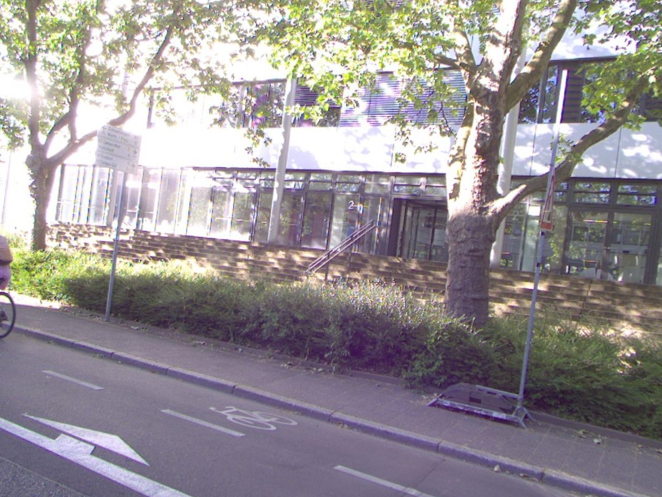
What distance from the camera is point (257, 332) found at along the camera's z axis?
9.76 m

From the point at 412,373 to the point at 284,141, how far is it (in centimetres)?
1348

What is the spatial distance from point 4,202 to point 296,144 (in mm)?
14738

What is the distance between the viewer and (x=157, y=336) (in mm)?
10211

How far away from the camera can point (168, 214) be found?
39.1m

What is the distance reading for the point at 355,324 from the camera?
28.8 feet

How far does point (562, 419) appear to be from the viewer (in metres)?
7.50

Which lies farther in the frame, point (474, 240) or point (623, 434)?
point (474, 240)

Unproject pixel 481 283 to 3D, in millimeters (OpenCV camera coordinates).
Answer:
(2170, 498, 8788)

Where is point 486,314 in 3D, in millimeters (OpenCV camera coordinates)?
(2248, 935, 8824)

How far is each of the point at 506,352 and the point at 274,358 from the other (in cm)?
348

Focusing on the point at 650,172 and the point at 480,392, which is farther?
the point at 650,172

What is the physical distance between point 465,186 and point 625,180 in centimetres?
1274

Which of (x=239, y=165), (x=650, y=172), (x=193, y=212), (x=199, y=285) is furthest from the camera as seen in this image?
(x=193, y=212)

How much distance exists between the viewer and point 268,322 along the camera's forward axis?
31.0 feet

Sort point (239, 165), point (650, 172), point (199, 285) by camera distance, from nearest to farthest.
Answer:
point (199, 285) < point (650, 172) < point (239, 165)

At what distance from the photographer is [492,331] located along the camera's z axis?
864 centimetres

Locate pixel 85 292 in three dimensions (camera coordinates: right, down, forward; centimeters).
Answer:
(-502, 86, 1174)

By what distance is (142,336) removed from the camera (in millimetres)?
10042

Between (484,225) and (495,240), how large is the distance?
358 mm

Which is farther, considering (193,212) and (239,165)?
(193,212)

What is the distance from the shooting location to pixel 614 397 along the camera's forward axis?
745 centimetres

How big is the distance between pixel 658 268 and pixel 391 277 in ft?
27.7
